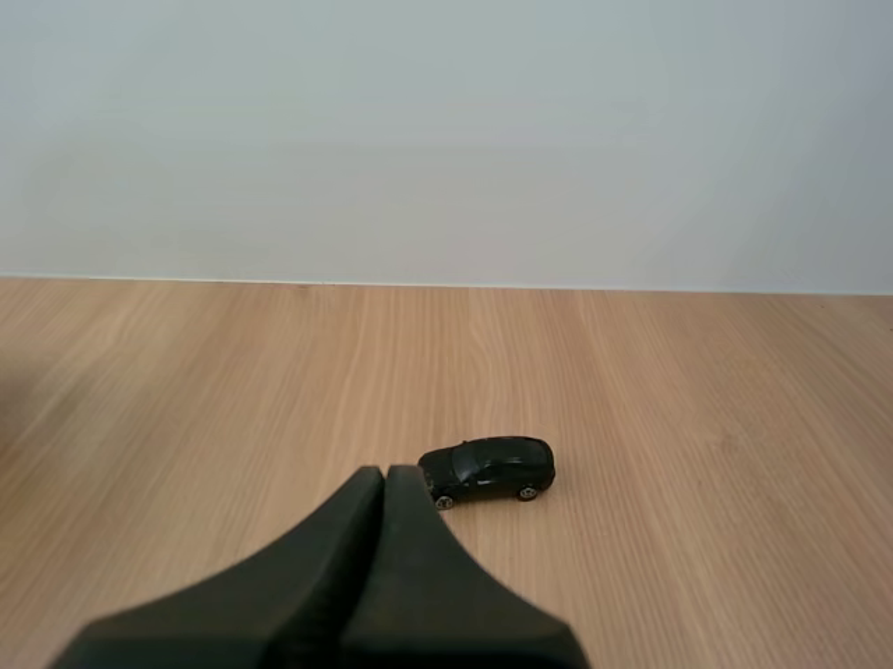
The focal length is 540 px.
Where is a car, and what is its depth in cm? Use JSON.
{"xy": [487, 470], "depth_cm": 25.5}
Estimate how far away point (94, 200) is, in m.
0.389
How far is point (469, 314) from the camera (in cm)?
39.9
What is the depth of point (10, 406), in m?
0.314
